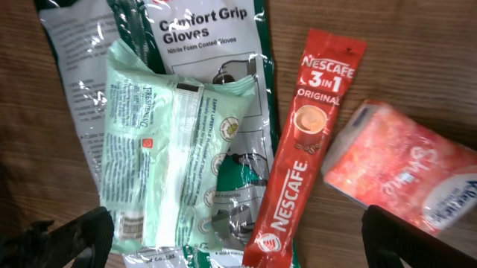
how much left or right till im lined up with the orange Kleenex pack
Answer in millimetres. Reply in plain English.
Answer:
The TCP must translate sideways to align with the orange Kleenex pack, by 88 mm to the right.
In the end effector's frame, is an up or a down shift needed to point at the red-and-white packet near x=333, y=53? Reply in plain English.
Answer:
For pointing at the red-and-white packet near x=333, y=53, the required vertical shift in the gripper frame is up.
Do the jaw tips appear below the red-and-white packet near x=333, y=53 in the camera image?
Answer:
Yes.
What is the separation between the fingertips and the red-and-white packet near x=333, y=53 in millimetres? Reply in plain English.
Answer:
Straight-line range from the fingertips to the red-and-white packet near x=333, y=53: 103 mm.
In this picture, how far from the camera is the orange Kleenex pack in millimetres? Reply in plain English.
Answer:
In this image, the depth of the orange Kleenex pack is roughly 130 mm.
